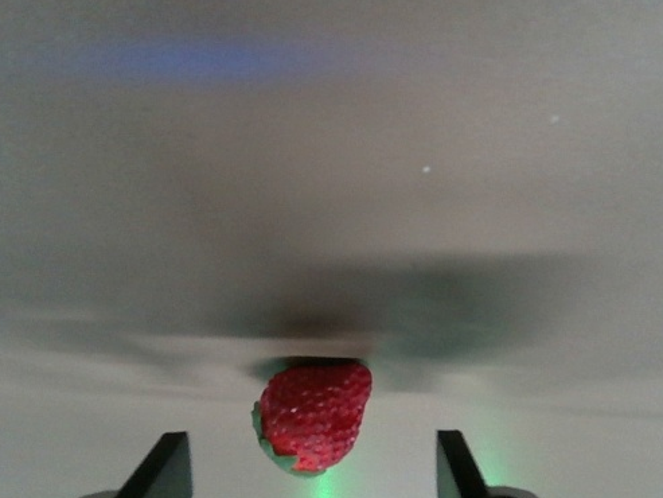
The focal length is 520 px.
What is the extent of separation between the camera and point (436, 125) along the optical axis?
0.084 m

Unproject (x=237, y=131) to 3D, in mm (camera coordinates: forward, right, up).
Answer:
(89, -16, 20)

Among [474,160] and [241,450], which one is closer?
[474,160]

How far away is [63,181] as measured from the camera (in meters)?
0.103

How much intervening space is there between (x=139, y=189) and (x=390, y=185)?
0.161 ft

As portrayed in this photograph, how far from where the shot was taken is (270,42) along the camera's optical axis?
2.95 inches

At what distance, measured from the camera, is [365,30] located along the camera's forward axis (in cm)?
7.2

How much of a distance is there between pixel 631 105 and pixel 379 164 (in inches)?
1.59

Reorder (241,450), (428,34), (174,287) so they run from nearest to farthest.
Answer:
(428,34) < (174,287) < (241,450)

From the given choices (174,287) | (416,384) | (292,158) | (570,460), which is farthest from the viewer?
(570,460)

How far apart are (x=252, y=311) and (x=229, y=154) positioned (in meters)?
0.056

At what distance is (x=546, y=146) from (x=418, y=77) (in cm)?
2.5

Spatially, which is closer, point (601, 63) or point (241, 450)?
point (601, 63)

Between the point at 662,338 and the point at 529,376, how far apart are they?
1.52 inches

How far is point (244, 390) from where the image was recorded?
0.186 m

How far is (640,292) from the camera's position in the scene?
0.116 metres

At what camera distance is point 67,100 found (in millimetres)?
87

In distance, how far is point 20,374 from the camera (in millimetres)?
191

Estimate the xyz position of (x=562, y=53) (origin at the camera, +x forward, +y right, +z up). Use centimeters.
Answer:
(7.2, 3.2, 2.7)

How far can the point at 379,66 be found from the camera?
0.251 ft

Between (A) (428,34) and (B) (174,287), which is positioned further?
(B) (174,287)

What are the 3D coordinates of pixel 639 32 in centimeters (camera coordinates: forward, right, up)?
(6.8, 4.1, 2.9)
